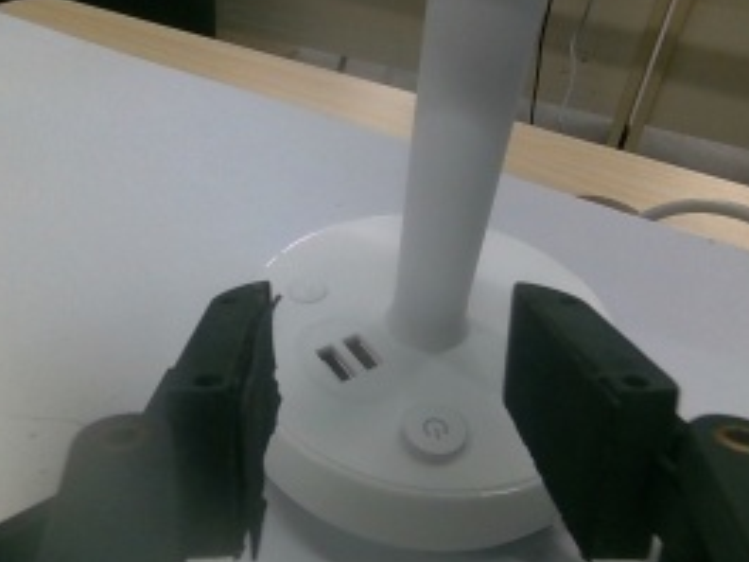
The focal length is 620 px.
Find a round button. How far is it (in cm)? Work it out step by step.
Position in the image: (435, 424)
Opposite edges: (404, 432), (466, 432)
Span in pixels = 466 − 404 = 62 px
Physical span ≈ 1.5 cm
Distance from the camera = focal length × physical span ÷ span in pixels = 620 × 1.5 ÷ 62 = 15.0 cm
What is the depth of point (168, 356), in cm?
20.8
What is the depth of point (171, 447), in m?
0.07
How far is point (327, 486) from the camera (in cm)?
14.7
